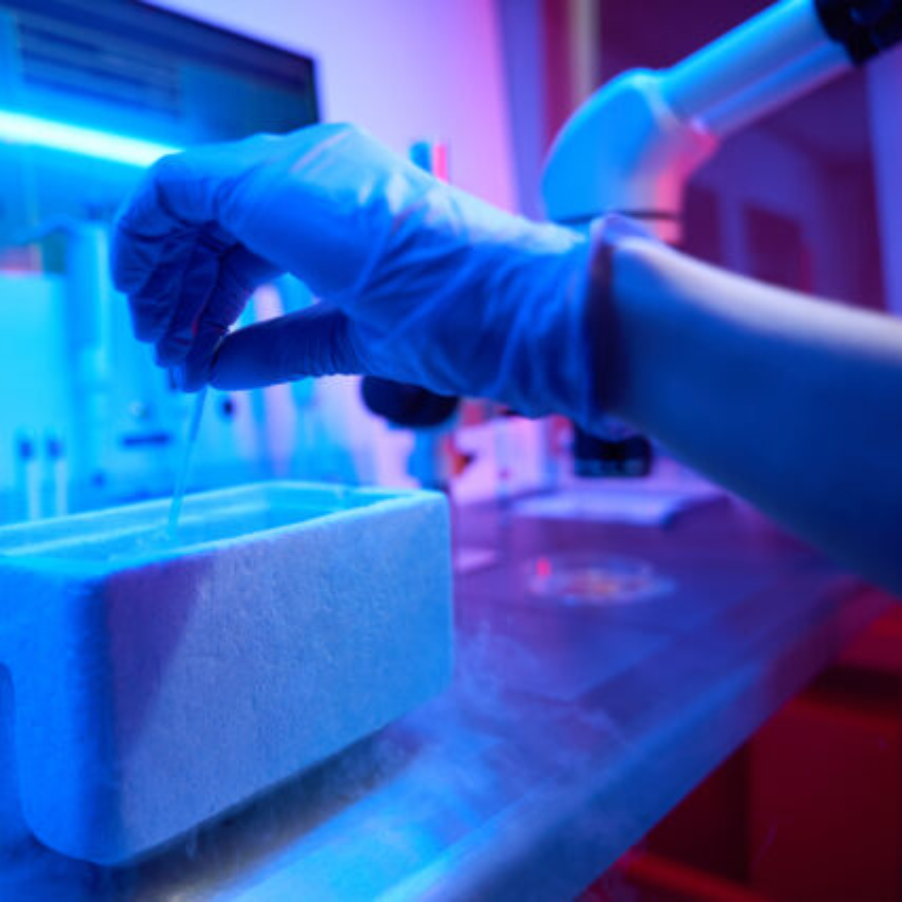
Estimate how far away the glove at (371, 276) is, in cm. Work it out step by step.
Edges: (111, 244), (588, 285)
Actual size ≈ 19.0 cm
Size in the image = √((588 - 111)² + (285 - 244)²) = 479 px
Focal length ≈ 900 px
Depth = focal length · actual size / size in the image = 900 · 19.0 / 479 = 35.7 cm
